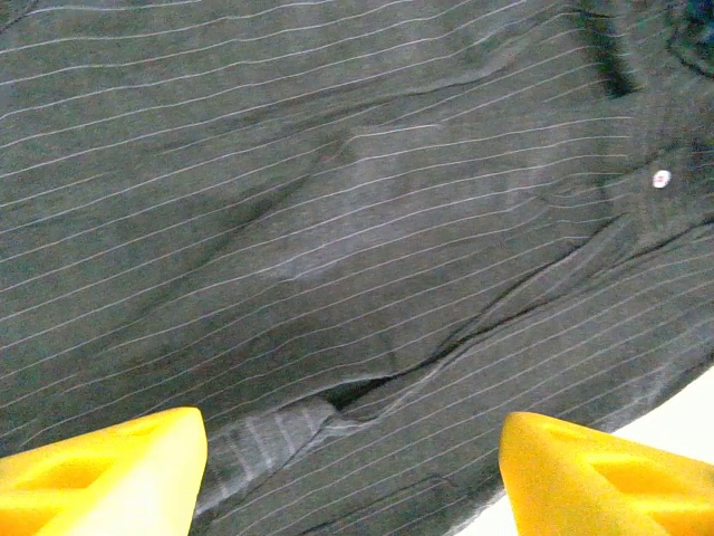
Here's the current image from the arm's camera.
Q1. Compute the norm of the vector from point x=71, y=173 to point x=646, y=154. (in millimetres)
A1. 356 millimetres

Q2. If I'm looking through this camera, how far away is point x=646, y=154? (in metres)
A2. 0.307 metres

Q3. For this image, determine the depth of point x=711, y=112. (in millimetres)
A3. 326 millimetres

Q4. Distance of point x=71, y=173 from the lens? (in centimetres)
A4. 20.0 centimetres

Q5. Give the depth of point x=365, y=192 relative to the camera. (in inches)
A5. 9.6 inches

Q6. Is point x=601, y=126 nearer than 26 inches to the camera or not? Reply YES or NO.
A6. YES

